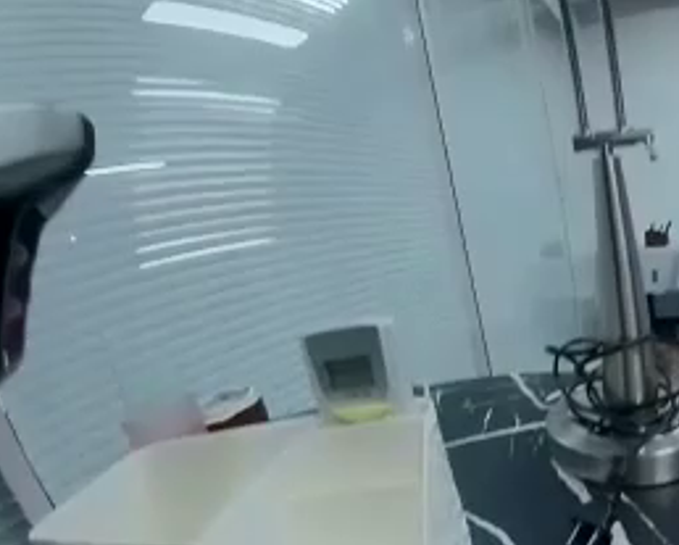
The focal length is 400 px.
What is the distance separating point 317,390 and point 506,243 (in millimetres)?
1309

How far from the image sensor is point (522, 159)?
5.212 ft

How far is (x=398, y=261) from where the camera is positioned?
0.983 m

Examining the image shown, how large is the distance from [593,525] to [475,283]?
104.9 centimetres

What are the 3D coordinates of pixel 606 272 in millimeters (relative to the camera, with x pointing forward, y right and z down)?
(246, 184, -11)

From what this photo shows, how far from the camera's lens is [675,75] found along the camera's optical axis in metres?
2.330

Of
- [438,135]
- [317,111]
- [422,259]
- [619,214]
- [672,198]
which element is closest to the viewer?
[619,214]

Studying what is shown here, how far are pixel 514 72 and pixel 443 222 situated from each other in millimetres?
1026

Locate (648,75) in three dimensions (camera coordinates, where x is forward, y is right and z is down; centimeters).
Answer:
(246.9, 208.2, -170.2)

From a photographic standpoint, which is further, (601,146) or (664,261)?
(664,261)

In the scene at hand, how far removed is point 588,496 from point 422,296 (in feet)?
2.702

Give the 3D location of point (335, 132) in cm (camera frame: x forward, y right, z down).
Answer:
(91.3, -1.7, -29.4)

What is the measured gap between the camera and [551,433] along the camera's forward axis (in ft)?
0.881

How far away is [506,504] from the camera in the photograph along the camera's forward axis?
9.15 inches

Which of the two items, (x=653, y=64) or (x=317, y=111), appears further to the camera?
(x=653, y=64)

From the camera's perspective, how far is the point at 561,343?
1667 mm

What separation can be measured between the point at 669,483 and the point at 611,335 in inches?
4.70

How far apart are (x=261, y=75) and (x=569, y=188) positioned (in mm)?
1882

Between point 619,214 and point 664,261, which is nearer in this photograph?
point 619,214

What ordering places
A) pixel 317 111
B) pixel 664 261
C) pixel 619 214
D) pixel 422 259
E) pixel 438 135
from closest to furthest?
pixel 619 214 < pixel 317 111 < pixel 422 259 < pixel 438 135 < pixel 664 261

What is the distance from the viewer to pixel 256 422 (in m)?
0.472

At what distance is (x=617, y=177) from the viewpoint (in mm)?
241

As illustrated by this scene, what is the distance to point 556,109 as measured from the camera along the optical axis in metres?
2.068
